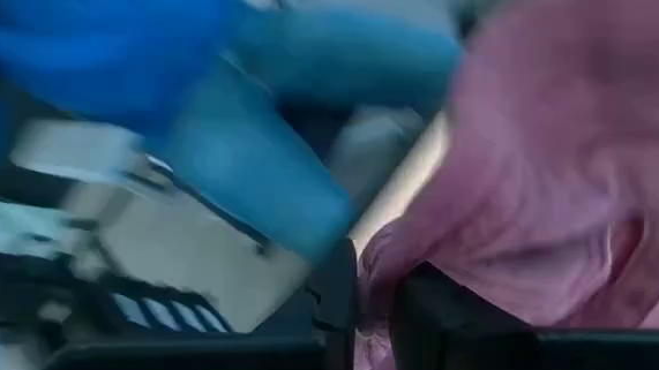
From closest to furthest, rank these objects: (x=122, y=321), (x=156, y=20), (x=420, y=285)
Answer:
(x=420, y=285) → (x=122, y=321) → (x=156, y=20)

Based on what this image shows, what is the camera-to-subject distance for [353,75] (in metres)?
0.669

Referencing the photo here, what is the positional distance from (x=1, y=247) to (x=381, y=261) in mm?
451

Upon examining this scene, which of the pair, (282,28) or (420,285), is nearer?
(420,285)

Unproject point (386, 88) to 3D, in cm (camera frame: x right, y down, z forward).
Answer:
(10.0, -17.2, 66.4)

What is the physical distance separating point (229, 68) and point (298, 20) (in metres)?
0.158

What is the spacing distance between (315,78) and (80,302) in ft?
1.643

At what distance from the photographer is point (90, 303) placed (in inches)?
15.13

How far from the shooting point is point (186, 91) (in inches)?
28.05

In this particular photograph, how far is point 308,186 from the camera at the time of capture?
64.5cm

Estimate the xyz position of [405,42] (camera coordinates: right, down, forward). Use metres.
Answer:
(0.128, -0.240, 0.627)

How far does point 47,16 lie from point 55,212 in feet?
5.281

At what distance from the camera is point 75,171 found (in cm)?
63.1

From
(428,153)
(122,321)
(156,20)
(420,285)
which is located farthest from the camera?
(156,20)

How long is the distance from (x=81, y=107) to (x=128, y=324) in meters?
0.490

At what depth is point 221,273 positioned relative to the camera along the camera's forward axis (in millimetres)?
1359

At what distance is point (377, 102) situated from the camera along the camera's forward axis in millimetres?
696

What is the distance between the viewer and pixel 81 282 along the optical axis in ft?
1.317

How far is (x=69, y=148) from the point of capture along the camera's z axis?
653mm

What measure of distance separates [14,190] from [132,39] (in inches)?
58.84

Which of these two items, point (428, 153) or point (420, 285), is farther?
point (428, 153)

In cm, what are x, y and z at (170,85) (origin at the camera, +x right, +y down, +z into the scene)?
(-29.6, -18.4, 69.8)
